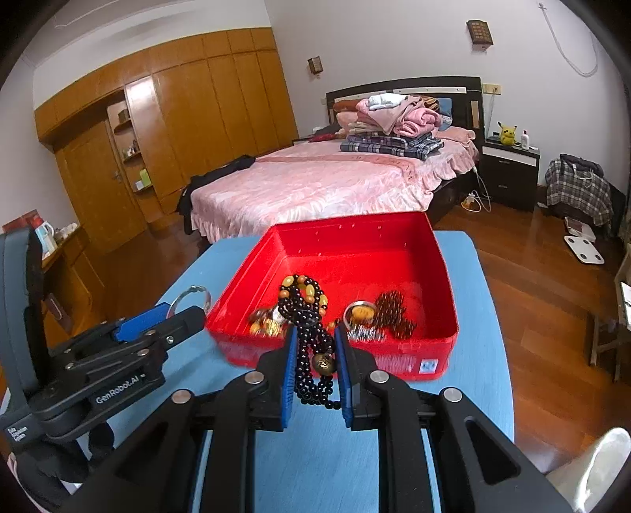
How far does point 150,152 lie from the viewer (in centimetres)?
221.3

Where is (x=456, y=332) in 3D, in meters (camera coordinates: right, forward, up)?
(0.110, 0.162, -0.050)

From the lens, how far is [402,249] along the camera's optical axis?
1.215ft

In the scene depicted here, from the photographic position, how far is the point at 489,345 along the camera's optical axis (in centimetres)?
20.4

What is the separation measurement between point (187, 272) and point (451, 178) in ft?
5.030

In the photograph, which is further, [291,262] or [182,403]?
[291,262]

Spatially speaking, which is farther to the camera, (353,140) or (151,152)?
(151,152)

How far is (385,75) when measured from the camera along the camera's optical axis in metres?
1.855

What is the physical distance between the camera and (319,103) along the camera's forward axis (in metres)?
2.752

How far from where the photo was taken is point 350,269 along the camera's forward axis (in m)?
0.367

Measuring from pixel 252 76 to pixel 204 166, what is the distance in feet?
5.012

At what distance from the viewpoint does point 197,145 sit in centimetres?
257.3

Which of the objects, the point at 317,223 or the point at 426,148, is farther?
the point at 426,148

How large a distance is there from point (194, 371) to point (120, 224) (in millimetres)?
3532

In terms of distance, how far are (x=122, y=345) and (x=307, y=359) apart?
0.103 meters

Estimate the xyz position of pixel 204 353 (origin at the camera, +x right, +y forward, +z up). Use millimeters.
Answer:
(-148, 287, -112)

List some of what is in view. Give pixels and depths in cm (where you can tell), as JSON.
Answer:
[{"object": "red tray", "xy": [442, 276], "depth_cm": 22.6}, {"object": "dark bead necklace", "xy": [312, 336]}]

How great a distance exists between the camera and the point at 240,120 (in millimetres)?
2795
